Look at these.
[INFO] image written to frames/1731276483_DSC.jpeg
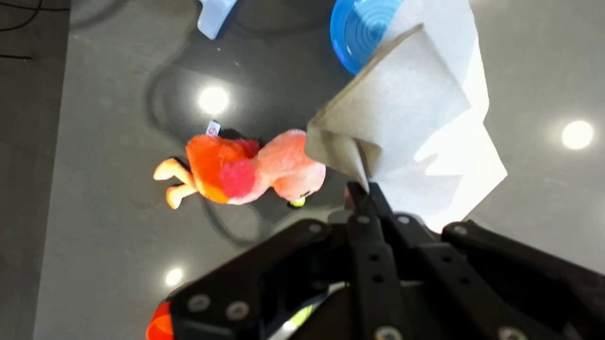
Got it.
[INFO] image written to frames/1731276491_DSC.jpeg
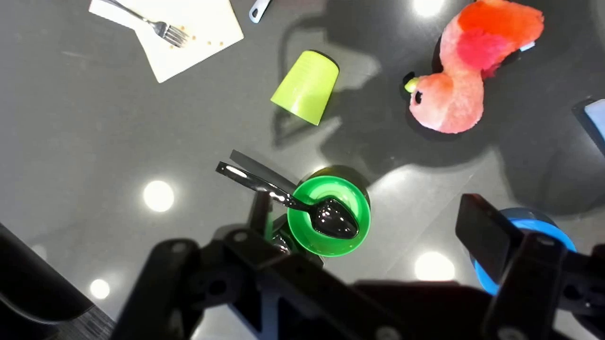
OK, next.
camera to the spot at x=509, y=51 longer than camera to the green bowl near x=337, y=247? no
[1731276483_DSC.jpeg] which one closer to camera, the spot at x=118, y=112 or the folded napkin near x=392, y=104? folded napkin near x=392, y=104
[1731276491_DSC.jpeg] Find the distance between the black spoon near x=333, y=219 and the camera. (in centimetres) 52.0
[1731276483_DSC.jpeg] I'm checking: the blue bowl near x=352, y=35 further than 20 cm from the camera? yes
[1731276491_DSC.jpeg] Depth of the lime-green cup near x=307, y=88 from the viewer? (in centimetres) 45.5
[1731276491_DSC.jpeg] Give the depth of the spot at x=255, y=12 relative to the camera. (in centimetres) 52.2
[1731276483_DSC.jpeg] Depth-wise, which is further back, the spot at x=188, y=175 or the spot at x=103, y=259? spot at x=103, y=259
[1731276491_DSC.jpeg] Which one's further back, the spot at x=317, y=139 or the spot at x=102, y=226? spot at x=102, y=226
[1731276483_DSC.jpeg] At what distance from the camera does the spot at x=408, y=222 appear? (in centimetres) 12.6
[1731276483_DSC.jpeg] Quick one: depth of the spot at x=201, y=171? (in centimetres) 41.9
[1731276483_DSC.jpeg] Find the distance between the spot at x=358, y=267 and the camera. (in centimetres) 9.3
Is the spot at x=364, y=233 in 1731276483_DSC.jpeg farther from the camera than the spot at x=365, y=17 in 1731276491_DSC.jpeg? no
